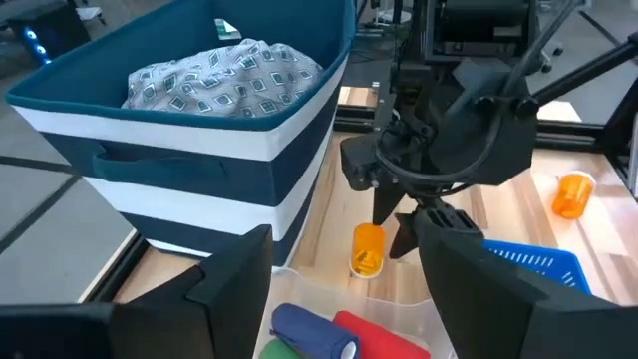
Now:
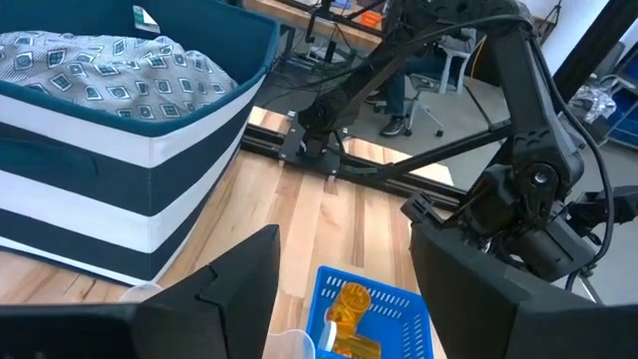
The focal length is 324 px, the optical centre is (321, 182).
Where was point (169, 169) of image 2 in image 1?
[284, 158]
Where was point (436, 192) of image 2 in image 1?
[562, 134]
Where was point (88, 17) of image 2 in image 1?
[184, 41]
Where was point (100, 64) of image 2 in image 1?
[203, 78]
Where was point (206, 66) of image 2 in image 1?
[291, 55]
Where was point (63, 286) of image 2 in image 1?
hidden
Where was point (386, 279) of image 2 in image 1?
[519, 239]
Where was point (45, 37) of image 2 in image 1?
[159, 67]
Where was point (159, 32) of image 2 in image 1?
[240, 37]
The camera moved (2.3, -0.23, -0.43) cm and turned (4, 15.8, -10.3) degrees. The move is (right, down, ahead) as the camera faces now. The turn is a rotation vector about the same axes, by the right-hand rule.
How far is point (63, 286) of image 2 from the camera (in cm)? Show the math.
In image 1: hidden, so can't triangulate
Estimated depth ≈ 37.5 cm
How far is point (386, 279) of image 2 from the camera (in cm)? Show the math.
In image 1: (519, 239)
Lens distortion: small
Corrected for the turn = (519, 239) rotated by (-4, -15.8, 10.3) degrees = (401, 279)
Disparity in x = 401 - 386 = 15 px
Pixels from centre = 401 - 321 = 80 px
Depth = (focal length · move right - pixels from centre · move ahead) / disparity = (324 · 2.3 - 80 · (-0.43)) / 15 = (745.2 - (-34.4)) / 15 = 779.6 / 15 = 52.0 cm
